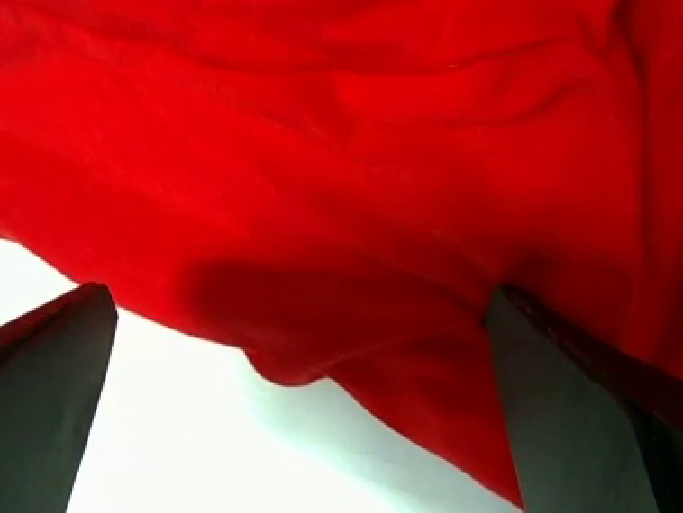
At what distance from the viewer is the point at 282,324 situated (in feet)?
0.548

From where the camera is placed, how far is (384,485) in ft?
0.616

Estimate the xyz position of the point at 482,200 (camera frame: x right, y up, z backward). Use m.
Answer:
(0.027, 0.011, -0.136)

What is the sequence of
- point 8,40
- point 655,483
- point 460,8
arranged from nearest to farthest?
1. point 655,483
2. point 460,8
3. point 8,40

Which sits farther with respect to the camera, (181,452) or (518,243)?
(181,452)

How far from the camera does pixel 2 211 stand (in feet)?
0.670

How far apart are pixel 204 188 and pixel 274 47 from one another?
40 millimetres

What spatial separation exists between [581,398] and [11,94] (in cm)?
16.5

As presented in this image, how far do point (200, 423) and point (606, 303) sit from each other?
13.1 centimetres

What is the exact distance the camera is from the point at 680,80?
11.6 cm

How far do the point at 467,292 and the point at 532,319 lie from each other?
0.023m

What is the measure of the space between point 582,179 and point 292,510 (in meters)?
0.135

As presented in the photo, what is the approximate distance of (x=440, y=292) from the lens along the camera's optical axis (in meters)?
0.151

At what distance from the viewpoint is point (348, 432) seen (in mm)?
187

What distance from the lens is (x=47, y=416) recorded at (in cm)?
11.5

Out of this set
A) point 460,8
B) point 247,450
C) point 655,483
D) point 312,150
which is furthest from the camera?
point 247,450

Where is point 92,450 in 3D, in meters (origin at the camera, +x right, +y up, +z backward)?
(-0.089, -0.070, -0.254)

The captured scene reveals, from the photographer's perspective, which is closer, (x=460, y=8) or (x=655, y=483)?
(x=655, y=483)

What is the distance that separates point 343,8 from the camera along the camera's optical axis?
0.137m

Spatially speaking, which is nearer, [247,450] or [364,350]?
[364,350]

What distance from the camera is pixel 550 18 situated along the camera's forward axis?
122 mm

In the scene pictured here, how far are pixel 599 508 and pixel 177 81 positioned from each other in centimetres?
12.2

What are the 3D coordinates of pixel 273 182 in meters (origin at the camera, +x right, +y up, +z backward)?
(-0.015, 0.017, -0.157)
